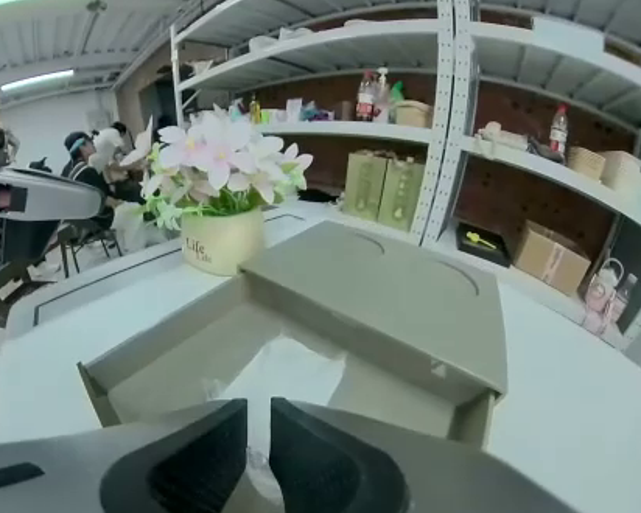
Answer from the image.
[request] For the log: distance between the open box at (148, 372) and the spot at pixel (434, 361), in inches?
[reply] 8.4
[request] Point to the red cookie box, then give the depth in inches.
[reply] not in the image
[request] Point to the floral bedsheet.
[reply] not found
